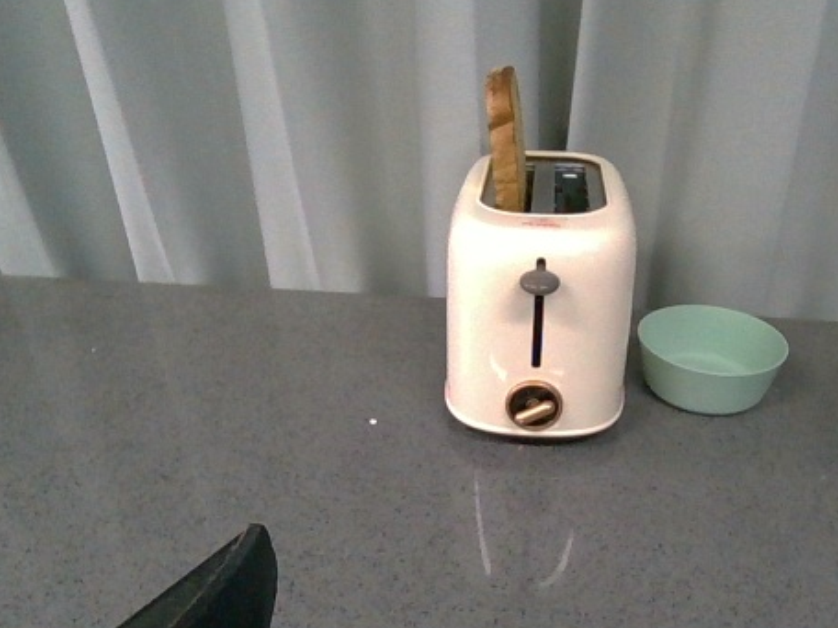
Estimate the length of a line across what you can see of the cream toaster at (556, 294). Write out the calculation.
Actual size ≈ 12.4 cm
Opposite edges: (447, 289), (631, 298)
Apparent size = √((631 − 447)² + (298 − 289)²) = 184 px
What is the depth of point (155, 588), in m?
0.423
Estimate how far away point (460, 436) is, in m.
0.558
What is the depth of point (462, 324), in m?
0.505
